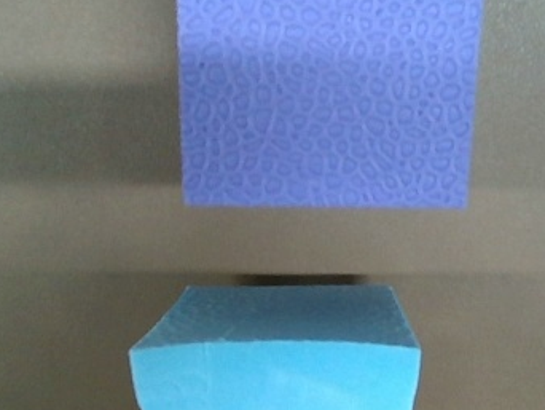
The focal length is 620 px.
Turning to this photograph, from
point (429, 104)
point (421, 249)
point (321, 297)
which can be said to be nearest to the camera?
point (429, 104)

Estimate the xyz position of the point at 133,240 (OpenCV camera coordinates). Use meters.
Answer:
(-0.042, 0.011, 0.194)

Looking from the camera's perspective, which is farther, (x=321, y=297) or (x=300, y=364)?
(x=321, y=297)

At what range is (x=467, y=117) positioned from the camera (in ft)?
0.384

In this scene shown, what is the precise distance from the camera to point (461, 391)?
0.201 metres

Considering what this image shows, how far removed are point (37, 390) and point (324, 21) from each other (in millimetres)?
159

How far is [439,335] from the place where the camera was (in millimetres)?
197

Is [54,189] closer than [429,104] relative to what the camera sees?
No

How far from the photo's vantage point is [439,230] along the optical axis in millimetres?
188

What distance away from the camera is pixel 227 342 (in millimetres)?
122

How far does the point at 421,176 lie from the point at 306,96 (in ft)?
0.090

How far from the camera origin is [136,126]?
0.605 ft

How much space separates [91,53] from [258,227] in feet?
0.227

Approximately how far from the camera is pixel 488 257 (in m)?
0.189

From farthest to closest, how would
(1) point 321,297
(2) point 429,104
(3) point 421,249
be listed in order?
(3) point 421,249
(1) point 321,297
(2) point 429,104

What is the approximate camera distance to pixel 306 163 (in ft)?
0.396

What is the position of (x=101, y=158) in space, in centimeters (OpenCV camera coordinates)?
(-5.0, -1.4, 18.8)

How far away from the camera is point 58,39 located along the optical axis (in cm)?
18.0

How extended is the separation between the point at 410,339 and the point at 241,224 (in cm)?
7.7

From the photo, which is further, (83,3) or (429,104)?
(83,3)

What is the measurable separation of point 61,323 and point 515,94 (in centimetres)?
15.7

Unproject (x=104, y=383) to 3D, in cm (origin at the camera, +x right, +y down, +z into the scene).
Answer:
(-5.5, 5.9, 20.6)

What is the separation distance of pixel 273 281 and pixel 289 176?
7.9 cm
